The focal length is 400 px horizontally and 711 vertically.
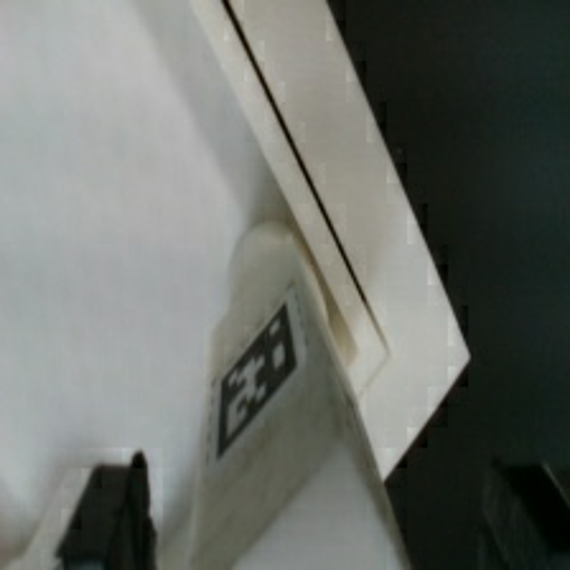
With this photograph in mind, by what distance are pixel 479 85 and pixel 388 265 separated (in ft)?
0.194

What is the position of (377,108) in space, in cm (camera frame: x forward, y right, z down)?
(14.6, 3.2, -3.5)

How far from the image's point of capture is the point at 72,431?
153 mm

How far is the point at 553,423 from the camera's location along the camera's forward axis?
180 millimetres

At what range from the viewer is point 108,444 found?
15.5cm

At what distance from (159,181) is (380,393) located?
0.283 ft

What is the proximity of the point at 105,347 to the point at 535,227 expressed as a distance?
0.169 metres

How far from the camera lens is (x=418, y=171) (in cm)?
15.2

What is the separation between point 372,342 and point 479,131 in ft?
0.216

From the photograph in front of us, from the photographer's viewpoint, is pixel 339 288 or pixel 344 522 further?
pixel 339 288

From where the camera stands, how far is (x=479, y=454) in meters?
0.177

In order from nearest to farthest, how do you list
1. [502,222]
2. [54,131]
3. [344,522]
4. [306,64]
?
[344,522], [306,64], [54,131], [502,222]

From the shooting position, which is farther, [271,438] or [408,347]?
[408,347]

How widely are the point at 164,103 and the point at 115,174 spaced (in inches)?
0.86

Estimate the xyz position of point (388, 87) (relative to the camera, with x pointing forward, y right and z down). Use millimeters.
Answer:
(145, 36, -39)

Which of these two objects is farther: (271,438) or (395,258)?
(395,258)

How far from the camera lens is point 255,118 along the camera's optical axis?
11.4 centimetres

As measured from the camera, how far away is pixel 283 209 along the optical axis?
0.482 ft

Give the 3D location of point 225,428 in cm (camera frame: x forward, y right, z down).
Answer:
(8.8, -1.4, 1.8)

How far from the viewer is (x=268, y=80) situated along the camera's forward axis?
0.370ft

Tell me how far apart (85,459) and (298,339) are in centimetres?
11.1

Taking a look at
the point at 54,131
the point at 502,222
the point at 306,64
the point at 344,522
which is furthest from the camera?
the point at 502,222

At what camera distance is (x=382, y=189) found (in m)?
0.122
